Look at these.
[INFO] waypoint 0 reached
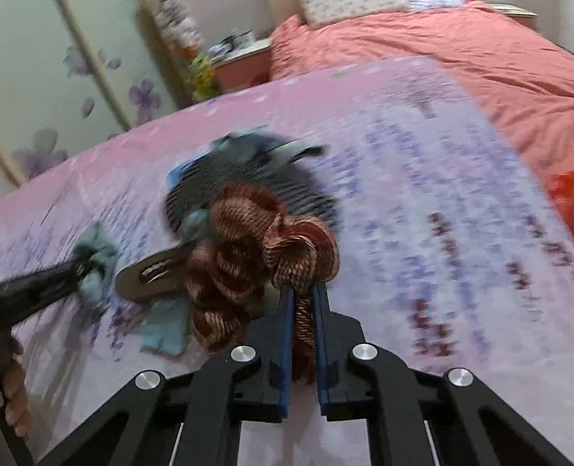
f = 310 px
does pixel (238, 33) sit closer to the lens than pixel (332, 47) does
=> no
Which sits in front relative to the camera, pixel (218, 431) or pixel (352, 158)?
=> pixel (218, 431)
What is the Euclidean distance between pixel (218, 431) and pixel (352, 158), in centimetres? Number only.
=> 23.4
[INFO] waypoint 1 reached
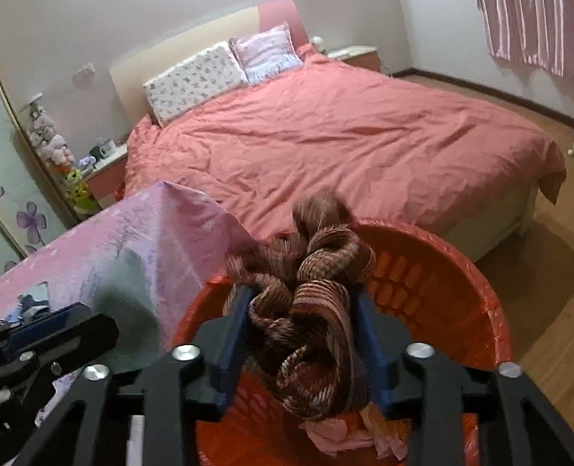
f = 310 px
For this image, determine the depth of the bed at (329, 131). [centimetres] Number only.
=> 106.1
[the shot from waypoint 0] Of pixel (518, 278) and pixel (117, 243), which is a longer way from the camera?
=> pixel (117, 243)
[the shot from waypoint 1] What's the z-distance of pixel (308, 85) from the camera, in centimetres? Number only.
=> 157.8
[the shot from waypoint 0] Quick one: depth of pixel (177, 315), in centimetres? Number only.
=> 18.9
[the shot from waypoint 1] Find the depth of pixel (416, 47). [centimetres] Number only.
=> 237.9
